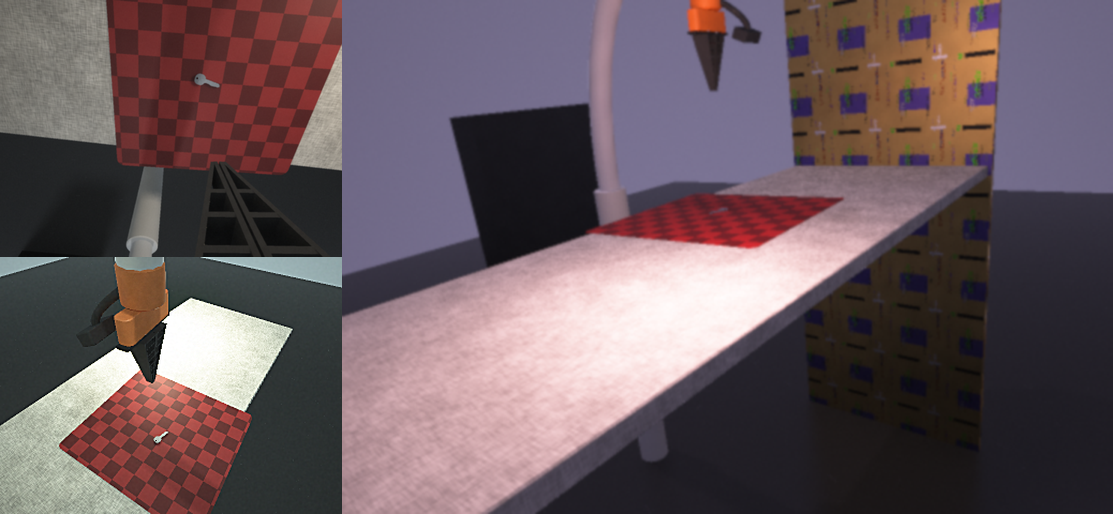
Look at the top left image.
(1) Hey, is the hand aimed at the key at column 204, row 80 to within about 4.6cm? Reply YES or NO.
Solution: YES
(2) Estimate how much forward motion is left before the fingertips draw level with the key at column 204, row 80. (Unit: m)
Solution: 0.253m
